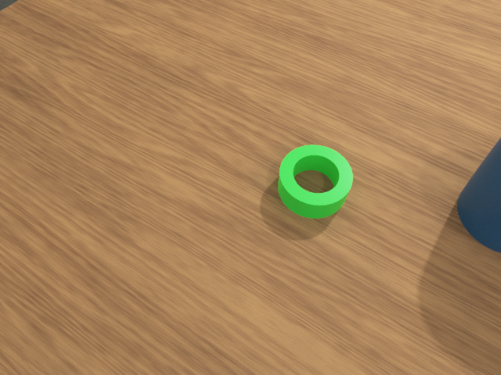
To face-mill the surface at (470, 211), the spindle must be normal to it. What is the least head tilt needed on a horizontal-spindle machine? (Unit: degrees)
5
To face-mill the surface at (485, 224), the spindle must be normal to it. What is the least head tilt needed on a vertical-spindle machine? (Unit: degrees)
85
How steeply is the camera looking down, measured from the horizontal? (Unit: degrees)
58
